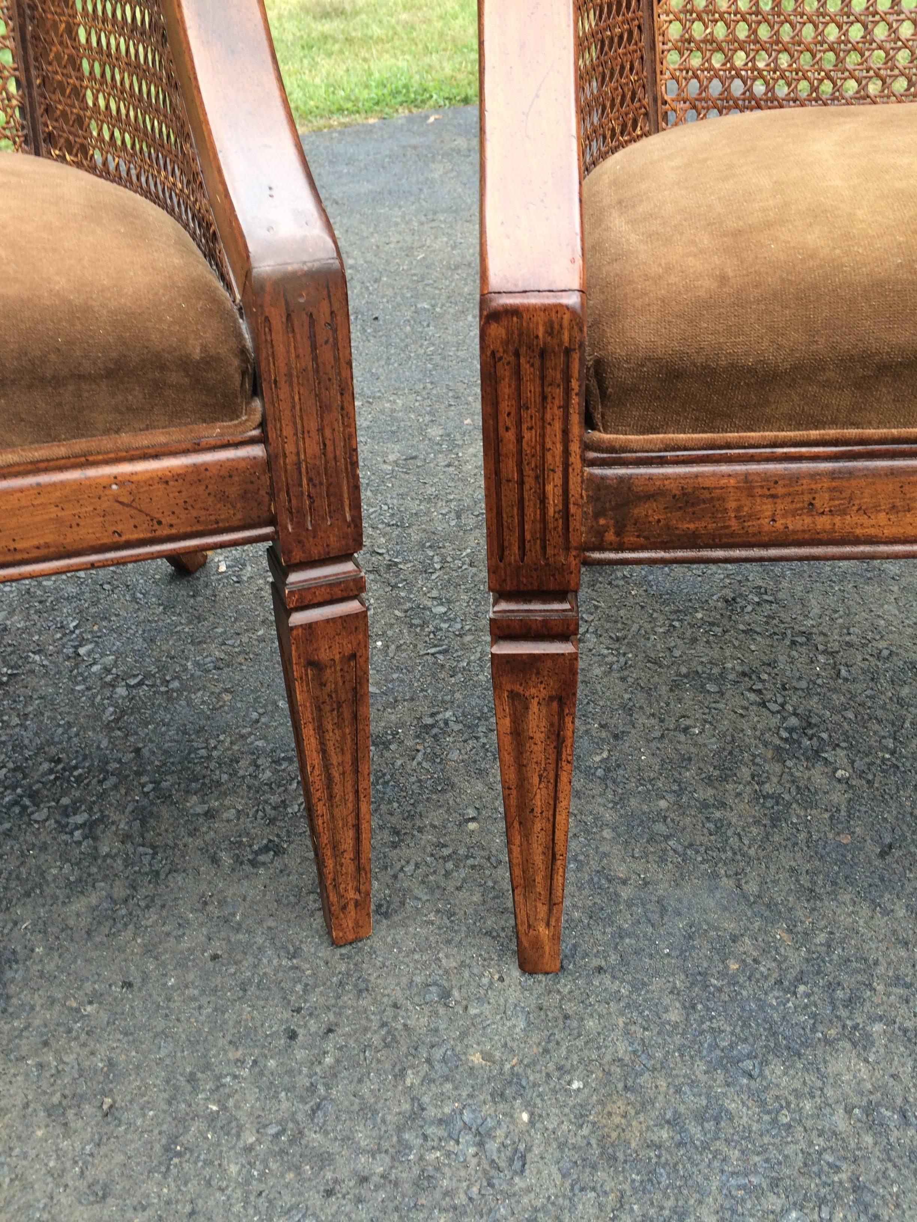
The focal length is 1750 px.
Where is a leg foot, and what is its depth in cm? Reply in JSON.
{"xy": [332, 728], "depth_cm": 119.8}
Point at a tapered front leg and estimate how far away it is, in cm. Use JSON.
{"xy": [535, 586], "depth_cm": 109.9}
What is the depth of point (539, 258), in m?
1.021
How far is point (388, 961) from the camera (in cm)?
131.7
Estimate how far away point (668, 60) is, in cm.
146.3
